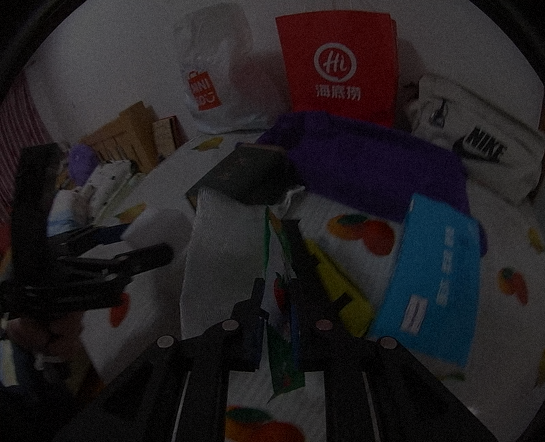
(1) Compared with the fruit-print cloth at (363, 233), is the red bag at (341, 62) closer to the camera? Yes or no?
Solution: no
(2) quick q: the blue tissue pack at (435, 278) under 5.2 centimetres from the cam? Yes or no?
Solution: no
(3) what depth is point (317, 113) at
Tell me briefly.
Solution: I'd say 38.7 centimetres.
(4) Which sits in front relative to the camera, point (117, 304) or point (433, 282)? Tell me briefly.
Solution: The closer one is point (117, 304).
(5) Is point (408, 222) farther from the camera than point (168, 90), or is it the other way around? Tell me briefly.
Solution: I'd go with point (168, 90).
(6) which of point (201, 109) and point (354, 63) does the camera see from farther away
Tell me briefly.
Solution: Point (201, 109) is the more distant one.
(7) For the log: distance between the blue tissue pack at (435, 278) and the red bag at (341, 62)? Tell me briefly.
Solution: 38.8 centimetres or so.
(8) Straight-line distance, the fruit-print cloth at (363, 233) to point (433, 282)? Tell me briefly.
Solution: Close to 11.7 centimetres.
